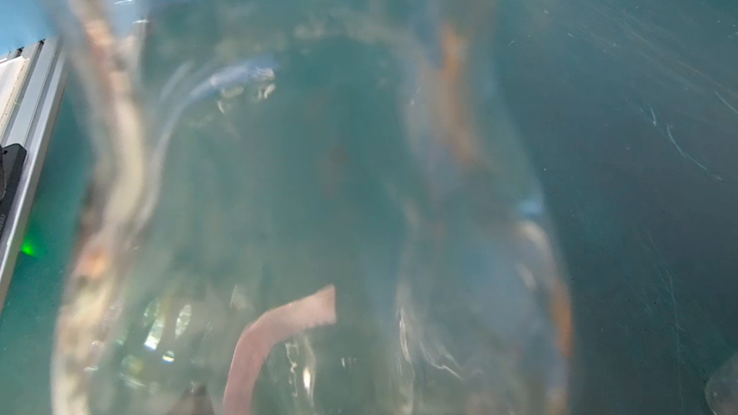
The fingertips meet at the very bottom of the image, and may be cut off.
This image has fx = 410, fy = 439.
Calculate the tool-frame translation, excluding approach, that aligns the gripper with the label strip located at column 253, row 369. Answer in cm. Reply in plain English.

To line the gripper up with the label strip located at column 253, row 369 in its own frame, it should move 5 cm left and 12 cm down.

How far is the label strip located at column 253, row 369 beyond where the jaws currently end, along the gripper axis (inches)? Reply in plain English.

The along-axis distance from the fingertips to the label strip located at column 253, row 369 works out to 4 in.

